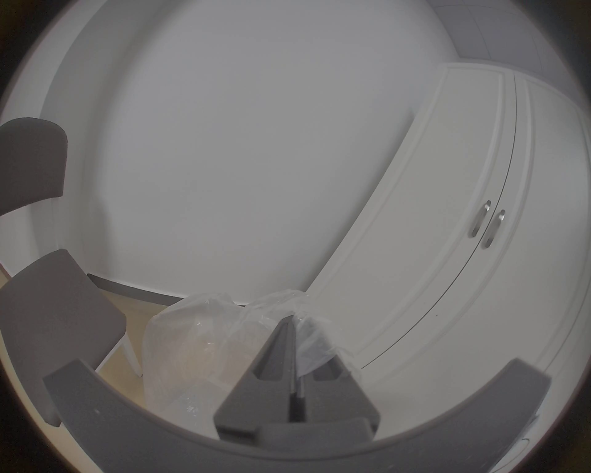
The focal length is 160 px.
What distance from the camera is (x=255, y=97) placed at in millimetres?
427

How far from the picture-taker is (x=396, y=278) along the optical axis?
415 mm

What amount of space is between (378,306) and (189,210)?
2.426 ft

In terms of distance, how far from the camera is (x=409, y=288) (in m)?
0.376

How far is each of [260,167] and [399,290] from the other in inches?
24.66

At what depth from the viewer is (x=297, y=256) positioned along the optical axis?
0.880 metres

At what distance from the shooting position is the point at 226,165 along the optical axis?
51.5cm

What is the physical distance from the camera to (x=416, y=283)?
14.32 inches

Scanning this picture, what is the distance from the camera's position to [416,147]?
44.0cm

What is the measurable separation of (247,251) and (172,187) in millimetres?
421

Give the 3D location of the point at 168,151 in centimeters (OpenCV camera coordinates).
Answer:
(-42.2, -28.7, 40.6)

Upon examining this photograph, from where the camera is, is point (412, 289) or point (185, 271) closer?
point (412, 289)

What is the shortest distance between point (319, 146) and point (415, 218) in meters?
0.462

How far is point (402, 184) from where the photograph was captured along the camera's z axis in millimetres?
470

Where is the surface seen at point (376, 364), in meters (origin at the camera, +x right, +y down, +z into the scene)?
(0.249, 0.383, 0.366)

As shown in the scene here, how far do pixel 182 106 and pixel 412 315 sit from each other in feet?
3.045

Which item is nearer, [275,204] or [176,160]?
[176,160]

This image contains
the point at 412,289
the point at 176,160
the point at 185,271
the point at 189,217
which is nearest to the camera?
the point at 412,289

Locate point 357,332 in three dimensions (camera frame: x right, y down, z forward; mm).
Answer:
(210, 314, 457)

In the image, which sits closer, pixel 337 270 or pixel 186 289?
pixel 337 270

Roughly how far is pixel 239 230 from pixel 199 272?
296 millimetres

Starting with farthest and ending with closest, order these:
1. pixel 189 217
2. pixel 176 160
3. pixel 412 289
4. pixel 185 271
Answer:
pixel 185 271 > pixel 189 217 > pixel 176 160 > pixel 412 289

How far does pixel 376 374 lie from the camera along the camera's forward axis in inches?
13.82
